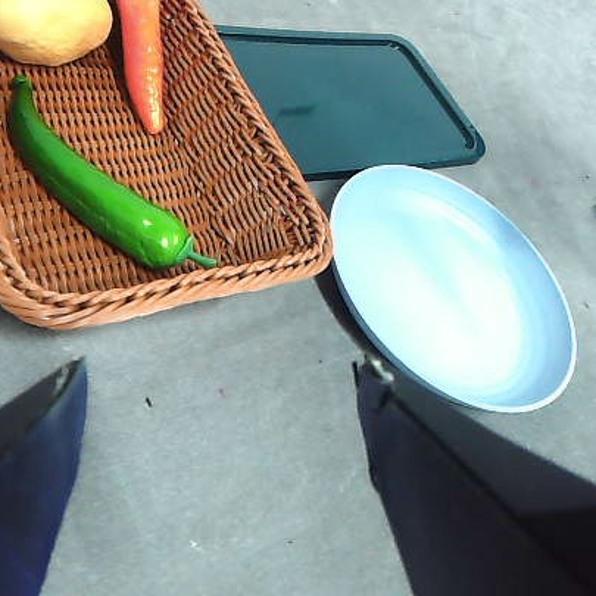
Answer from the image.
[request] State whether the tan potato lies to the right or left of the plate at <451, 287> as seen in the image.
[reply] left
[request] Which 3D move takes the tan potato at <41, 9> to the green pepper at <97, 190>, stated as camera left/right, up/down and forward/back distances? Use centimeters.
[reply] right 3.9, then down 10.9, then back 3.6
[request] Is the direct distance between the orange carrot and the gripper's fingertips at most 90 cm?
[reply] yes
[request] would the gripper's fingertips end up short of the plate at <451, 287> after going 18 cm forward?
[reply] yes
